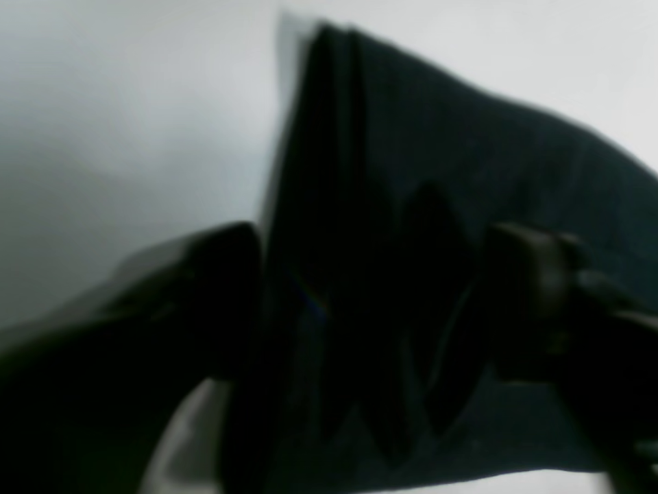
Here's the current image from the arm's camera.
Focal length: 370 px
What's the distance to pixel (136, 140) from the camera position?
0.115 metres, roughly.
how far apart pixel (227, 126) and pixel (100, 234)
Just about 0.048 metres.
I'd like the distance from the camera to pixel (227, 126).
That's 0.124 metres.
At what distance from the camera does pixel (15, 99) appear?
Roughly 0.107 metres.
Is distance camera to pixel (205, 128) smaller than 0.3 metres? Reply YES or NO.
YES
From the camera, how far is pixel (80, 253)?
I'd estimate 0.113 metres.
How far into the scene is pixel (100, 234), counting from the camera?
I'd say 0.114 metres.
